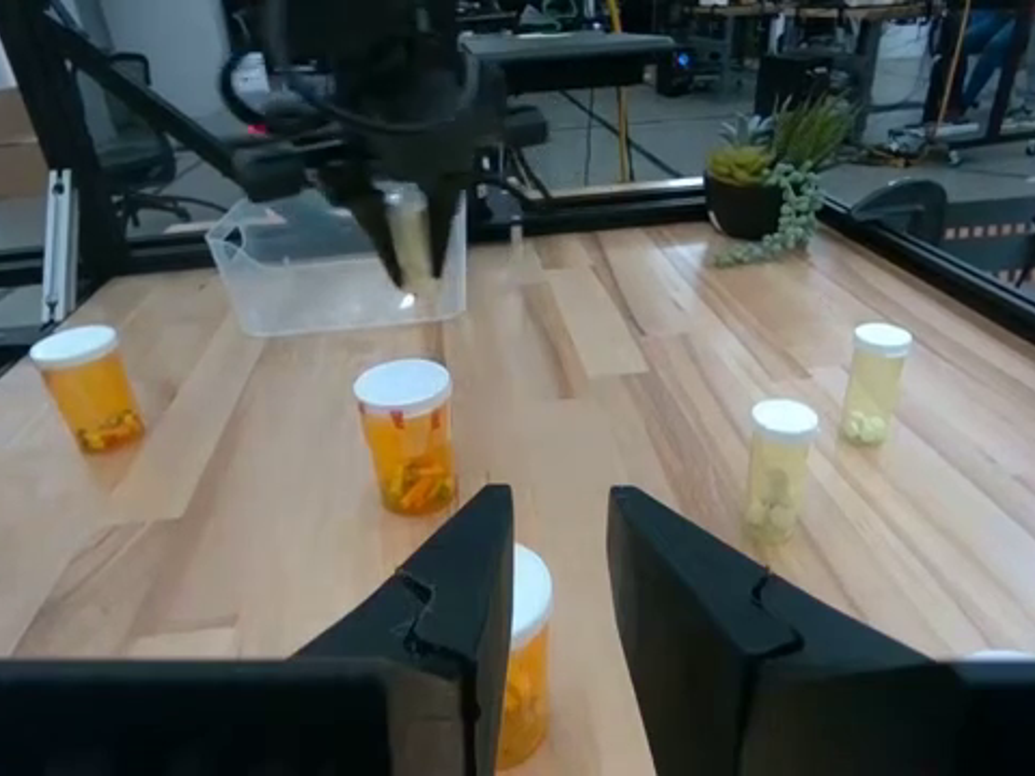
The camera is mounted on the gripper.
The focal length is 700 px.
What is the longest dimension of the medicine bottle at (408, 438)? 0.076 meters.
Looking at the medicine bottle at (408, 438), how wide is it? 0.039 meters.
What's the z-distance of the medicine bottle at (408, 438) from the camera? 0.320 meters.
